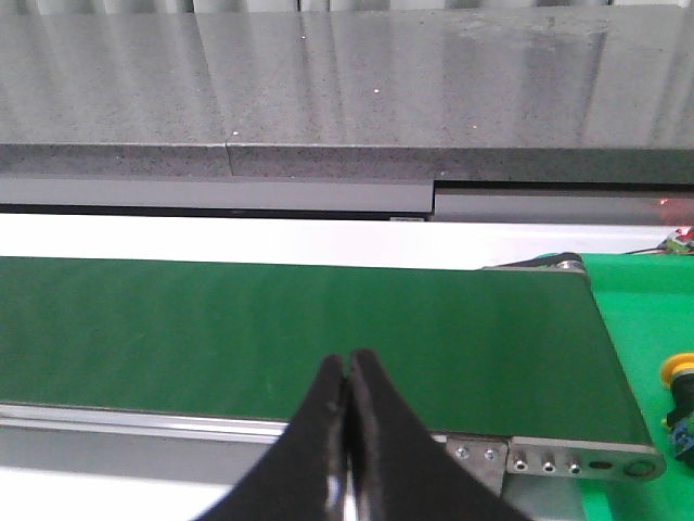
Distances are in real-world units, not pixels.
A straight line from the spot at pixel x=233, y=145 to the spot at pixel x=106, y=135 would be 0.15 m long.
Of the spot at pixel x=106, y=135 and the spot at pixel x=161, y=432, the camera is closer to the spot at pixel x=161, y=432.
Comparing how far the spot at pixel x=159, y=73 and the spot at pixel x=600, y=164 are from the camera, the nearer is the spot at pixel x=600, y=164.
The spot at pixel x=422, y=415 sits 0.31 m from the camera.
